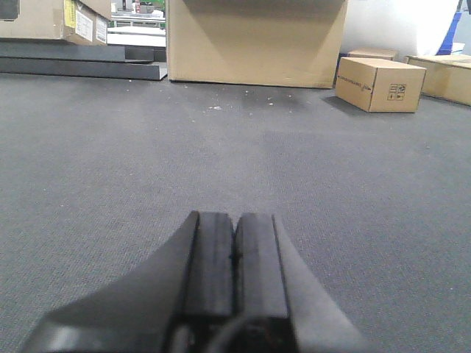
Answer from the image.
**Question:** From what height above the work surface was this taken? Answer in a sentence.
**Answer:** The camera is 20.2 centimetres above the work surface.

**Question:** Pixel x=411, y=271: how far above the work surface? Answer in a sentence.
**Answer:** Relative to the work surface, the height of pixel x=411, y=271 is 0.0 centimetres.

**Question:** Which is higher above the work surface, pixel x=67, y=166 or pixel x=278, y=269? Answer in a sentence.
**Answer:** Of pixel x=67, y=166 and pixel x=278, y=269, pixel x=278, y=269 is higher.

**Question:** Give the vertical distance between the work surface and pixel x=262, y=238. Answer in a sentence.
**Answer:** Relative to the work surface, the height of pixel x=262, y=238 is 14.2 centimetres.

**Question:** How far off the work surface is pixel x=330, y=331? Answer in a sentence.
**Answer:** Relative to the work surface, the height of pixel x=330, y=331 is 14.8 centimetres.

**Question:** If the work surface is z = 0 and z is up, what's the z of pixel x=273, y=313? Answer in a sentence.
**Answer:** Measured up from the work surface, pixel x=273, y=313 is at 14.4 centimetres.

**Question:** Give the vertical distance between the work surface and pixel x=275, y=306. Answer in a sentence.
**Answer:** Pixel x=275, y=306 is 14.4 centimetres above the work surface.

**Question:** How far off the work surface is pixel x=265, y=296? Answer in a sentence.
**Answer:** Measured up from the work surface, pixel x=265, y=296 is at 14.3 centimetres.

